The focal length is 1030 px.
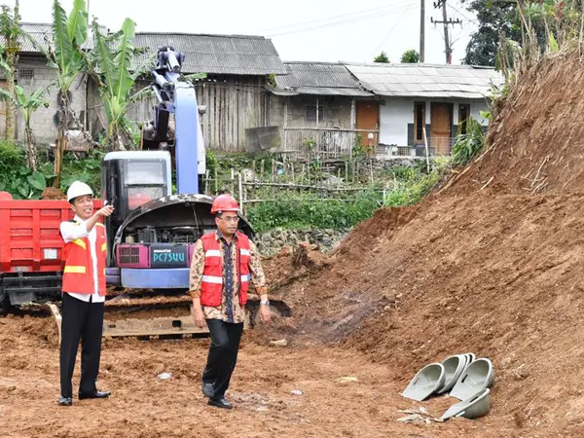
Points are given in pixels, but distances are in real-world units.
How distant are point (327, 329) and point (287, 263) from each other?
4498 millimetres

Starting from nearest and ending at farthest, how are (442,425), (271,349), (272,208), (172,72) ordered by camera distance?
(442,425), (271,349), (172,72), (272,208)

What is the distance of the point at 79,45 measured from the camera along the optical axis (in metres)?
27.7

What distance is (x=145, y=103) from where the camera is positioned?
32691 millimetres

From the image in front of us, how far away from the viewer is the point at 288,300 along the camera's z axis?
1562 centimetres

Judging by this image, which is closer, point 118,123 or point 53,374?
point 53,374

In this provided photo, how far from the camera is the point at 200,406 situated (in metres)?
9.14

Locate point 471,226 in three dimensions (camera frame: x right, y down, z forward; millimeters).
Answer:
(2418, 98, 14006)

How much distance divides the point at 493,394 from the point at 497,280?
8.96 feet

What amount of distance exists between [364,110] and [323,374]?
83.5 feet

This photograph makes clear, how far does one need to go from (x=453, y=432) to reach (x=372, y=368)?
3.35 metres

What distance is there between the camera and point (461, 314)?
453 inches

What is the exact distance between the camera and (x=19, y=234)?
16008 millimetres

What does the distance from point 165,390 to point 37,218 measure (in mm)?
6659

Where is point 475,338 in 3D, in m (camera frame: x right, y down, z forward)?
(1.87, 1.22, 10.63)

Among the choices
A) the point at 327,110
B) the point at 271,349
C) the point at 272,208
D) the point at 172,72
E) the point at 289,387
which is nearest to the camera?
the point at 289,387

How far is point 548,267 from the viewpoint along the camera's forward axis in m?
11.1

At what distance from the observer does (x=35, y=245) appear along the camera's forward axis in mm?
16093

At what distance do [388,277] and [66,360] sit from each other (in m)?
6.27

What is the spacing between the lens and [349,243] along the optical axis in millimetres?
17019

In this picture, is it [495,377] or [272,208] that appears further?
[272,208]

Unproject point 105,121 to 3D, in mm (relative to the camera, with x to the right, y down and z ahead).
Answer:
(-5719, -3002, 31581)
